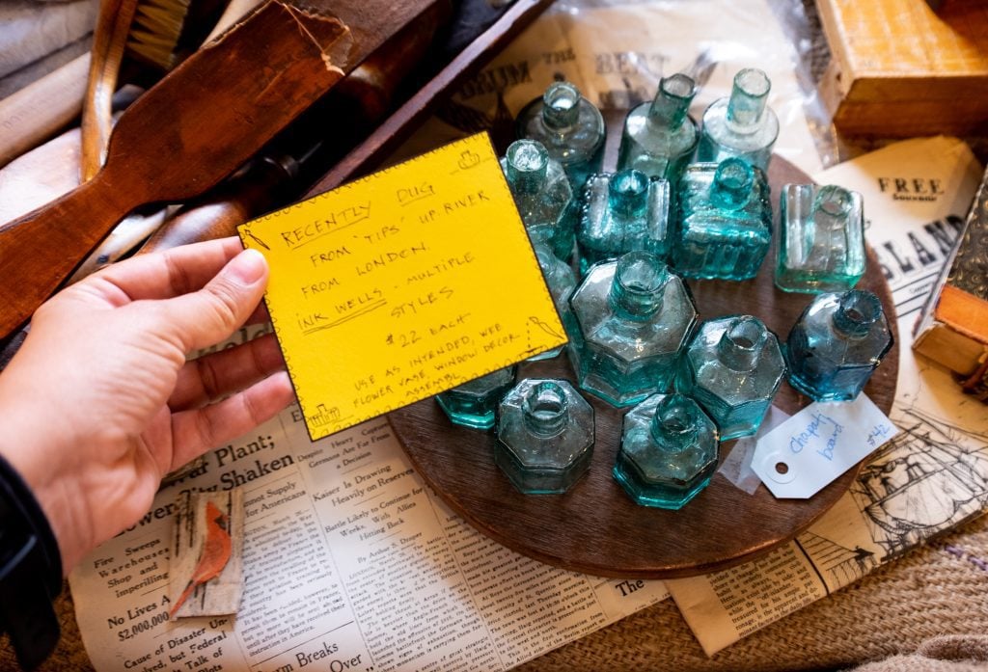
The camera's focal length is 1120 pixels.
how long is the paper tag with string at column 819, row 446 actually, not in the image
about 3.2 inches
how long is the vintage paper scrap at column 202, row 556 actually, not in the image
about 2.9 inches
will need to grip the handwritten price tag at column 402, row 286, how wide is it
about 5.3 inches
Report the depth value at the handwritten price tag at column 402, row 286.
about 22.2 inches
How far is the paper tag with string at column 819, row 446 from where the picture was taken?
about 25.7 inches
